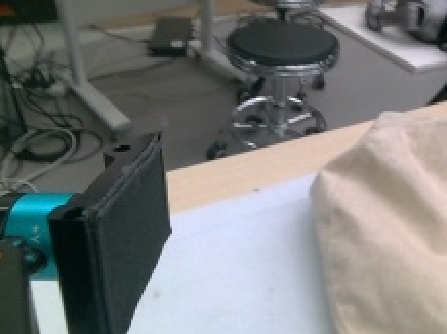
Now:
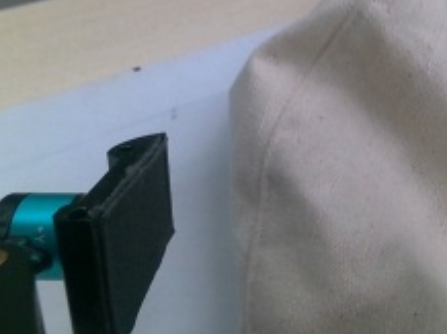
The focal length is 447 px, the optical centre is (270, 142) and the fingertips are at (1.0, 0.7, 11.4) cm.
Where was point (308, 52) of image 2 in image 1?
[344, 167]
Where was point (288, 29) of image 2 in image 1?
[333, 158]
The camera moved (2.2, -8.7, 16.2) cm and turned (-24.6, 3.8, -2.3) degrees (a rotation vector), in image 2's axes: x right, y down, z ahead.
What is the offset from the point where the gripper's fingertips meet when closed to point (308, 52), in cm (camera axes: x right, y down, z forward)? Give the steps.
In image 1: (344, 167)
Lens distortion: small
Corrected for the turn = (344, 167) rotated by (24.6, -3.8, 2.3) degrees = (320, -30)
Disparity in y = -30 - 52 = -82 px
Pixels from centre = -30 - 142 = -172 px
Depth = (focal length * move down - pixels from centre * move ahead) / disparity = (447 * (-8.7) - (-172) * 16.2) / (-82) = (-3888.9 - (-2786.4)) / (-82) = -1102.5 / (-82) = 13.4 cm
Right of the camera = (x - centre x) * depth / focal length = (308 - 270) * 13.4 / 447 = 1.1 cm
Down from the camera = (y - centre y) * depth / focal length = (52 - 142) * 13.4 / 447 = -2.7 cm
Offset = (right, down, depth) - fingertips = (1.1, -2.7, 13.4) - (1.0, 0.7, 11.4) = (0.1, -3.4, 2.0) cm
If I closed now, would that point be between the fingertips? no
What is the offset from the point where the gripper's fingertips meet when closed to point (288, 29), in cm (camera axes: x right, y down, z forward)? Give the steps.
In image 1: (333, 158)
Lens distortion: small
Corrected for the turn = (333, 158) rotated by (24.6, -3.8, 2.3) degrees = (310, -41)
Disparity in y = -41 - 29 = -70 px
Pixels from centre = -41 - 142 = -183 px
Depth = (focal length * move down - pixels from centre * move ahead) / disparity = (447 * (-8.7) - (-183) * 16.2) / (-70) = (-3888.9 - (-2964.6)) / (-70) = -924.3 / (-70) = 13.2 cm
Right of the camera = (x - centre x) * depth / focal length = (288 - 270) * 13.2 / 447 = 0.5 cm
Down from the camera = (y - centre y) * depth / focal length = (29 - 142) * 13.2 / 447 = -3.3 cm
Offset = (right, down, depth) - fingertips = (0.5, -3.3, 13.2) - (1.0, 0.7, 11.4) = (-0.5, -4.0, 1.8) cm
If I closed now, would that point be between the fingertips? no
